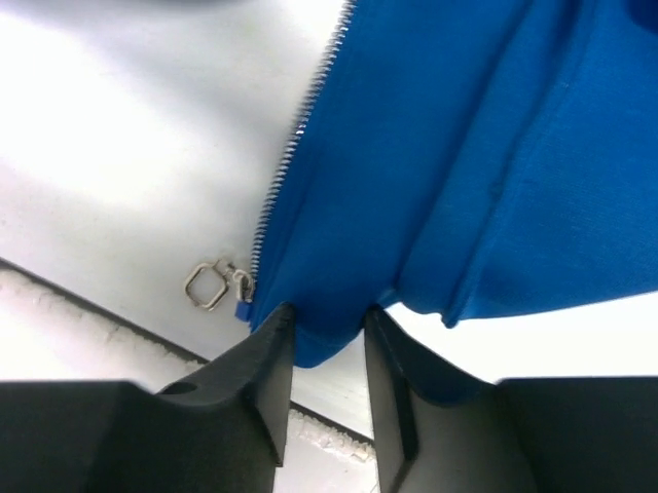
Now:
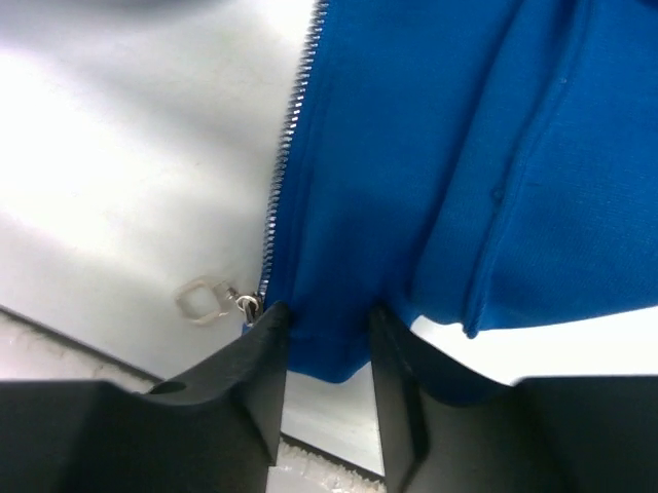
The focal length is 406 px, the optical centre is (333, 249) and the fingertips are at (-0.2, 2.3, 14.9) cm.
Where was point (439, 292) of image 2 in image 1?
[427, 284]
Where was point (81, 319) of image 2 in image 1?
[99, 284]
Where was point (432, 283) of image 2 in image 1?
[421, 276]
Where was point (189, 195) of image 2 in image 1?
[204, 175]
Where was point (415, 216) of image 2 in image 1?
[409, 211]
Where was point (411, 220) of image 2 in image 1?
[405, 215]
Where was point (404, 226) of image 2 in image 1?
[398, 220]
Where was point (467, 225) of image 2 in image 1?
[463, 219]
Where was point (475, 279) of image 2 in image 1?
[466, 274]
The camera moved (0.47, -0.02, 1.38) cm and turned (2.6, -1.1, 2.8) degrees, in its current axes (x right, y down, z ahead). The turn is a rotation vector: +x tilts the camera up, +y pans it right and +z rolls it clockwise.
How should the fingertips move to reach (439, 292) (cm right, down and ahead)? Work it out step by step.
Same point in image 1: (427, 284)
Lens distortion: small
Corrected for the turn = (427, 284) rotated by (-2.6, 1.1, -2.8) degrees = (438, 298)
Disparity in y = 298 - 292 = 6 px, too small to triangulate
Estimated depth ≈ 13.5 cm
Right of the camera = (x - centre x) * depth / focal length = (439 - 333) * 13.5 / 406 = 3.5 cm
Down from the camera = (y - centre y) * depth / focal length = (292 - 249) * 13.5 / 406 = 1.4 cm
From the fingertips = (right, down, depth) - fingertips = (3.5, 1.4, 13.5) - (-0.2, 2.3, 14.9) = (3.7, -0.9, -1.4) cm
Is that point where the fingertips would close? maybe
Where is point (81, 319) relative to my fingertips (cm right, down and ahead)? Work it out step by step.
Same point in image 1: (99, 284)
Lens distortion: small
Corrected for the turn = (99, 284) rotated by (-2.6, 1.1, -2.8) degrees = (110, 313)
Disparity in x = 110 - 81 = 29 px
Pixels from centre = 110 - 333 = -223 px
Depth = (focal length * move right - pixels from centre * move ahead) / disparity = (406 * 0.47 - (-223) * 1.38) / 29 = (190.82 - (-307.74)) / 29 = 498.56 / 29 = 17.2 cm
Right of the camera = (x - centre x) * depth / focal length = (81 - 333) * 17.2 / 406 = -10.7 cm
Down from the camera = (y - centre y) * depth / focal length = (319 - 249) * 17.2 / 406 = 3.0 cm
From the fingertips = (right, down, depth) - fingertips = (-10.7, 3.0, 17.2) - (-0.2, 2.3, 14.9) = (-10.5, 0.7, 2.3) cm
Is that point where the fingertips would close? no
